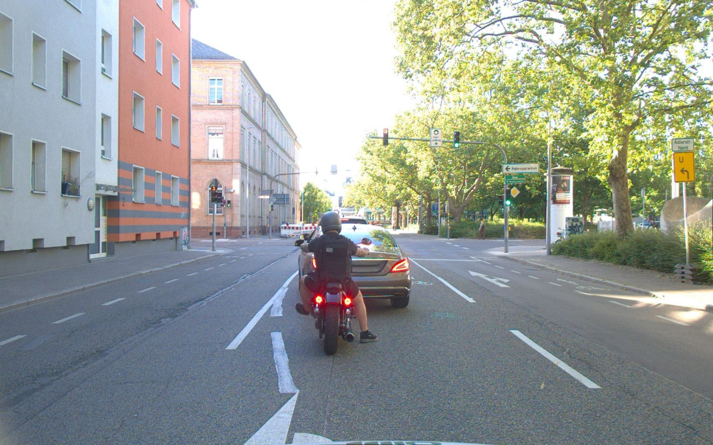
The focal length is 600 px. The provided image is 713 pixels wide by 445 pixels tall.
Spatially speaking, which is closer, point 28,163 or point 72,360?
point 72,360

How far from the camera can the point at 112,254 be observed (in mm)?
21863

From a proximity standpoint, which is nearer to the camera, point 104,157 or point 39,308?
point 39,308

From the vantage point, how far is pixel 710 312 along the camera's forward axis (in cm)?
1089

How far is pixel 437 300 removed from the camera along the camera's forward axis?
11691 millimetres

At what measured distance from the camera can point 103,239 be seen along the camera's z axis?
2146 centimetres

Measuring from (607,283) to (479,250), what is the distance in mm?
16762

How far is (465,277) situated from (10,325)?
11060mm

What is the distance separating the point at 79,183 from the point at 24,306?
8.27 m

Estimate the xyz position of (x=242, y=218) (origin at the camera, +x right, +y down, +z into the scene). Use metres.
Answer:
(-9.88, -0.01, 49.40)

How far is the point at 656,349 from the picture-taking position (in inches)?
293

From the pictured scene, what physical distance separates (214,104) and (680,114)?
146 ft

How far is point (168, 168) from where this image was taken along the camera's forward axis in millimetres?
27605

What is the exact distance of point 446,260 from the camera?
2382cm

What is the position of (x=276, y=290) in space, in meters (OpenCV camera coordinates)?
(-1.89, 1.52, 13.24)

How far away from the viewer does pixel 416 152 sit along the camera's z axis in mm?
58026

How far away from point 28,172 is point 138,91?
29.4 feet

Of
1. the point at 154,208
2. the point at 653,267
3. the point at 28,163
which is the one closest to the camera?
the point at 28,163

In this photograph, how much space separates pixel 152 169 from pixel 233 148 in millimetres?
23061

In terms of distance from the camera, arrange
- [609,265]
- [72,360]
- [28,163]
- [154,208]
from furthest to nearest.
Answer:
[154,208], [609,265], [28,163], [72,360]

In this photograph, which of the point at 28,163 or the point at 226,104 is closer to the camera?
the point at 28,163

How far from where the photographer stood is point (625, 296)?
13.2 metres

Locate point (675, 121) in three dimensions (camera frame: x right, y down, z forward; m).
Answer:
(11.15, -3.32, 21.35)
